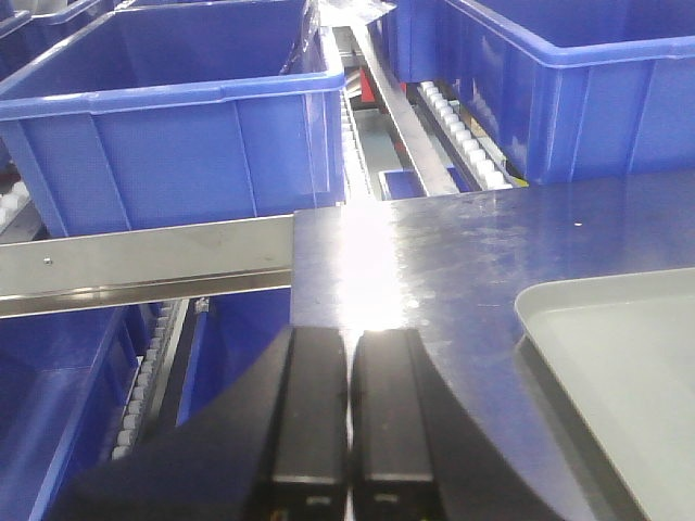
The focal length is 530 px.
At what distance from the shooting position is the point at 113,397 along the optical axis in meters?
1.044

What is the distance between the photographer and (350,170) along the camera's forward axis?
621mm

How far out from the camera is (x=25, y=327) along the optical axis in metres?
1.168

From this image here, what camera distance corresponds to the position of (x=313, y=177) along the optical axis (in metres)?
0.567

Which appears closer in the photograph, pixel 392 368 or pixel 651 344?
pixel 392 368

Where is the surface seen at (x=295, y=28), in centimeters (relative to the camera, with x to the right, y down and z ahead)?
(-6.2, -33.2, 86.0)

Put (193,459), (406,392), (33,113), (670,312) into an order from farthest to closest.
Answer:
(33,113) > (670,312) > (406,392) > (193,459)

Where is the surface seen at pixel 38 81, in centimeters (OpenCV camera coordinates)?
(-31.9, -16.6, 58.3)

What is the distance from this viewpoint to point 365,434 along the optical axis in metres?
0.085

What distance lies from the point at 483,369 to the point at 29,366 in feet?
3.881

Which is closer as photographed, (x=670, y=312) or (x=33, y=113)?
(x=670, y=312)

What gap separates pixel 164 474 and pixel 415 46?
910 millimetres

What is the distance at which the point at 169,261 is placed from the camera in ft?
2.005

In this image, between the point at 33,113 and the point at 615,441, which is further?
the point at 33,113

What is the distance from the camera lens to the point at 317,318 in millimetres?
389

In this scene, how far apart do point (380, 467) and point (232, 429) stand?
2.3 centimetres

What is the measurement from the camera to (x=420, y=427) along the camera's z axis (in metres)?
0.087

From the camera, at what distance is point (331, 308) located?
15.65 inches

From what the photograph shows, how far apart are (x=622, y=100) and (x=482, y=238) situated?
22.1 cm

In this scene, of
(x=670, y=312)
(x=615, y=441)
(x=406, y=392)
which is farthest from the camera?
(x=670, y=312)

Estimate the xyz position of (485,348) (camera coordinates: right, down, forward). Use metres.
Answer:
(0.096, 0.072, 0.342)

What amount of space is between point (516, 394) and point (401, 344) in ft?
0.729

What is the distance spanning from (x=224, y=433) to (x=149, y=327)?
1287 mm
